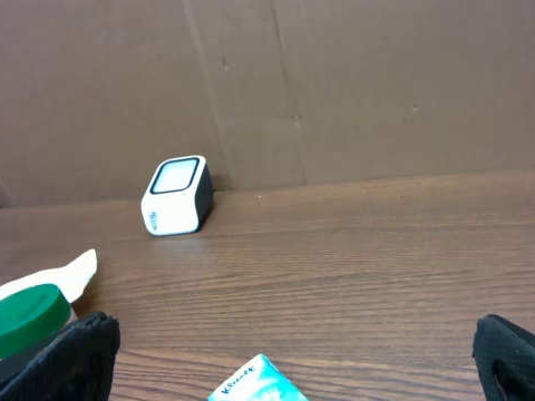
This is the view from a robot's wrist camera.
### Which way, left or right, would I slide the gripper in a photo edit to move it away from the green-lidded jar?
Right.

### Spin the picture a full turn in its own plane. Which side of the teal packet seen at (258,383) is the green-lidded jar on then, right or left?
Left.

### If detections are sorted by top-left-origin y in descending order, which comes first, the green-lidded jar or the teal packet seen at (258,383)?
The teal packet.

